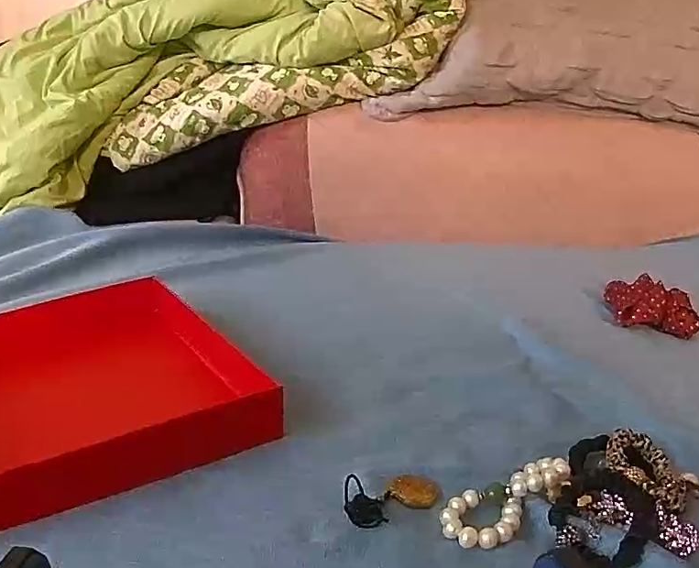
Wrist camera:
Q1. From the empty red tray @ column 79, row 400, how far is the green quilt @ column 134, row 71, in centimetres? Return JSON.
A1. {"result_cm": 59.2}

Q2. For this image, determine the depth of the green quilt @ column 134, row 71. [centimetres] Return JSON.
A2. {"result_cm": 76.3}

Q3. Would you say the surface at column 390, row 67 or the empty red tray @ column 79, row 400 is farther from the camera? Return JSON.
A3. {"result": "surface at column 390, row 67"}

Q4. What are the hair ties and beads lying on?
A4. They are lying on a blue-grey cloth that looks like a bedspread.

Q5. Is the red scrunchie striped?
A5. No, it has light dots.

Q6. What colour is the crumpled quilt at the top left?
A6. It is mostly lime green, with a patterned green and cream underside.

